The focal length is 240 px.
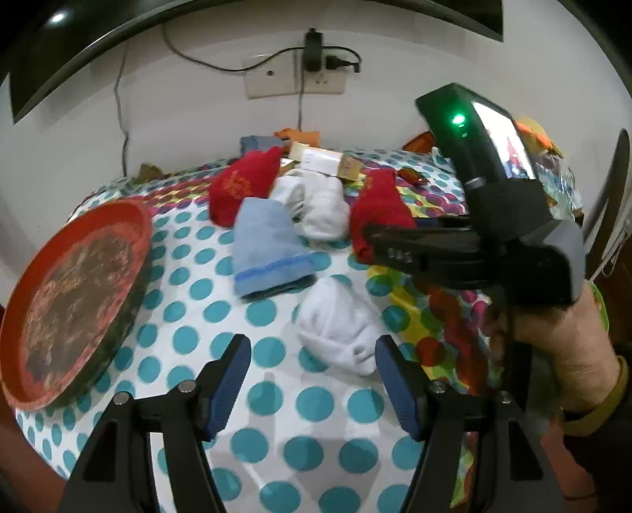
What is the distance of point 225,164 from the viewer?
15.51 inches

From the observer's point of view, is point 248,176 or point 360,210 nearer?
point 360,210

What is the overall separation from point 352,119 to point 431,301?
1.209 feet

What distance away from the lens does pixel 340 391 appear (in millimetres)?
146

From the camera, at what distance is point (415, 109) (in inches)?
14.64

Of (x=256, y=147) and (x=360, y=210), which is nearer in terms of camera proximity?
(x=360, y=210)

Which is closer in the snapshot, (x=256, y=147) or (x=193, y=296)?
(x=193, y=296)

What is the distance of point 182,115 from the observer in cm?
32.7

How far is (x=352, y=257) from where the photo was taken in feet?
0.75

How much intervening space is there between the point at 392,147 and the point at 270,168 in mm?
313

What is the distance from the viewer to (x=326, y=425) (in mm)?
131

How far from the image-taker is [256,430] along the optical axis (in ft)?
0.42

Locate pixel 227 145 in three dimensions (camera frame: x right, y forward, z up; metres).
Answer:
(-0.160, 0.393, 0.238)

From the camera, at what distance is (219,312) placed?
0.19 meters

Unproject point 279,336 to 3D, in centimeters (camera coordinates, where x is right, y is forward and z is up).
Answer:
(-2.4, 17.5, -4.7)

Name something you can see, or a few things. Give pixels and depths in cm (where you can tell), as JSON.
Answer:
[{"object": "light blue sock", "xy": [264, 248], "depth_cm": 19.5}, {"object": "round red tray", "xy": [70, 299]}, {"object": "white sock", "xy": [340, 326], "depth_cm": 12.9}]

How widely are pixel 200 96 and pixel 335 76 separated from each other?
0.24m

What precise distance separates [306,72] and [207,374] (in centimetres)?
43.7
